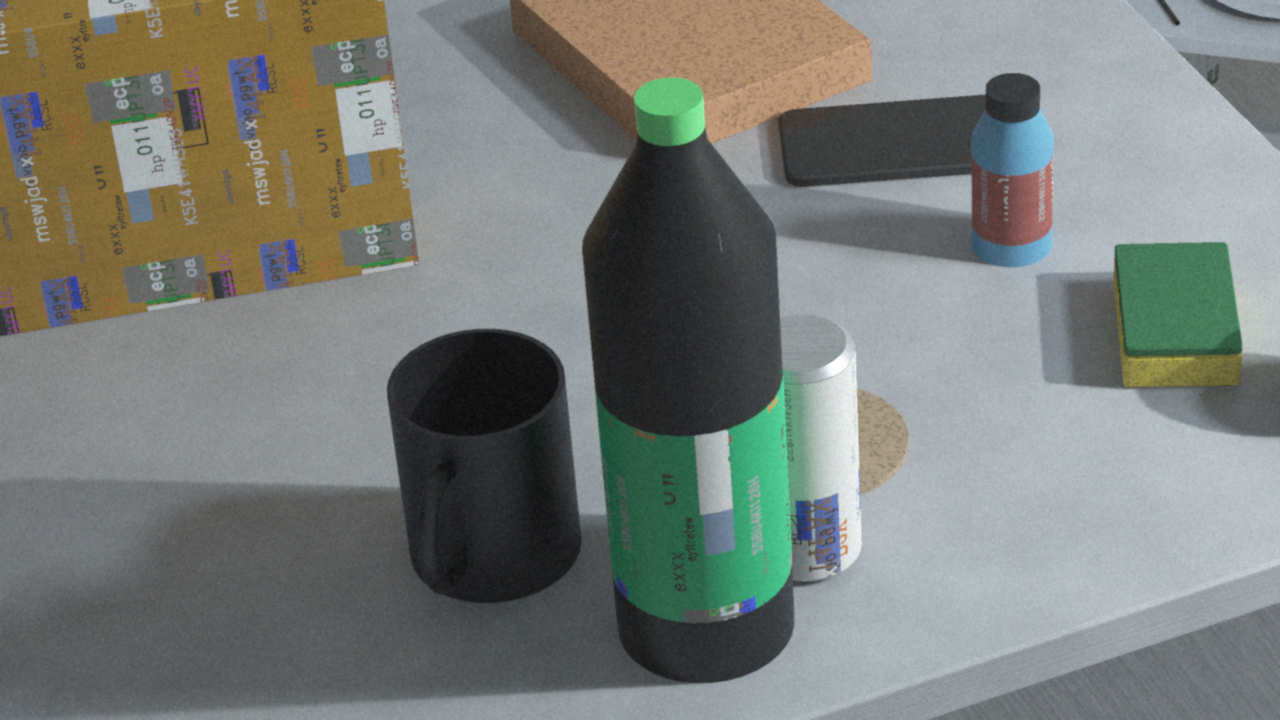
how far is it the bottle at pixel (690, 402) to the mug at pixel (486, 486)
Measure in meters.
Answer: 0.16 metres
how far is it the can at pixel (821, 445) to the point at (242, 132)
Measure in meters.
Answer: 0.41 metres
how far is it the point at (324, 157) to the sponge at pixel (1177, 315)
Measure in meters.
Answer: 0.48 metres
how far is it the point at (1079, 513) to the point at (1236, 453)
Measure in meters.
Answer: 0.09 metres
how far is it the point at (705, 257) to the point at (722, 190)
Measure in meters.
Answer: 0.03 metres
